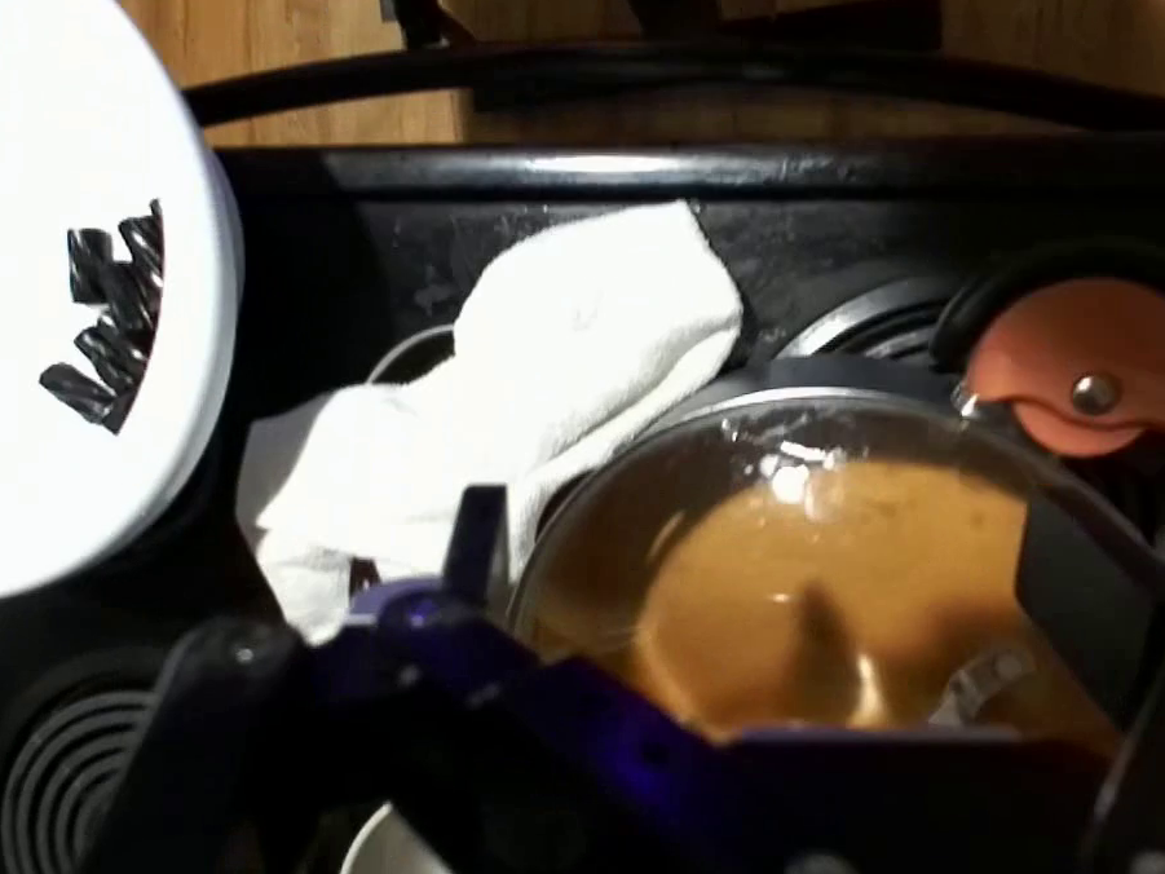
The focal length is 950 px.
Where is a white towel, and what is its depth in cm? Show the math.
Pixel: (603, 312)
Opposite edges: (269, 581), (723, 267)
Apparent size = sqrt((723 - 269)^2 + (581 - 267)^2) = 552 px
Actual size ≈ 25.8 cm
Depth = focal length * actual size / apparent size = 950 * 25.8 / 552 = 44.4 cm
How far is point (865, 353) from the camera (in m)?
0.429
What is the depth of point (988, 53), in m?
1.267
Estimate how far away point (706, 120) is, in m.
1.254
